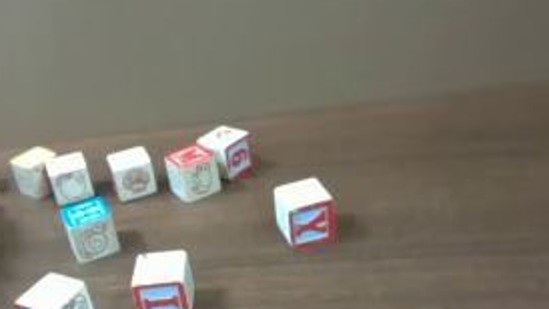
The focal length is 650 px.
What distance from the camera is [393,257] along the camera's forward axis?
395 millimetres

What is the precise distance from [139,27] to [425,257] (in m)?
0.321

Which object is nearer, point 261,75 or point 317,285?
point 317,285

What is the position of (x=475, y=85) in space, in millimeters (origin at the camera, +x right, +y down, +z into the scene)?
(171, -57, 599)

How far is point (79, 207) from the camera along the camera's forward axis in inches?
16.90

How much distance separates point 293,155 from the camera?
1.739ft

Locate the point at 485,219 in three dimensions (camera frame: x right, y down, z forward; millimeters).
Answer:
(129, 42, 420)

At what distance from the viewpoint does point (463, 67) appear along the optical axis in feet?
1.941

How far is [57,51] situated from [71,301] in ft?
0.993

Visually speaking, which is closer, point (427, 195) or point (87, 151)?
point (427, 195)

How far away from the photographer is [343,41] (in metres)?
0.580

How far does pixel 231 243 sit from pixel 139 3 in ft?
0.808

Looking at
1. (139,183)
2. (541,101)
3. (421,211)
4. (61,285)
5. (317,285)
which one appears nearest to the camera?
(61,285)

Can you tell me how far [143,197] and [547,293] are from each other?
0.937 feet

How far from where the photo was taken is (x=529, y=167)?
18.58 inches

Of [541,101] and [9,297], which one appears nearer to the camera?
[9,297]

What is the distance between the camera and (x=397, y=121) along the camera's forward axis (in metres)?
0.559

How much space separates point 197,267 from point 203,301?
34 millimetres

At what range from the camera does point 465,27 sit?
576mm

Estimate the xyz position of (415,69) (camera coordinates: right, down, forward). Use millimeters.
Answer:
(119, -71, 592)

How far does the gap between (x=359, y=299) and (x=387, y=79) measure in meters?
0.277

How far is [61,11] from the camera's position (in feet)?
1.842

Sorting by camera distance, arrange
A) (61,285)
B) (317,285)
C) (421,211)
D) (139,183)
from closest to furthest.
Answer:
(61,285)
(317,285)
(421,211)
(139,183)
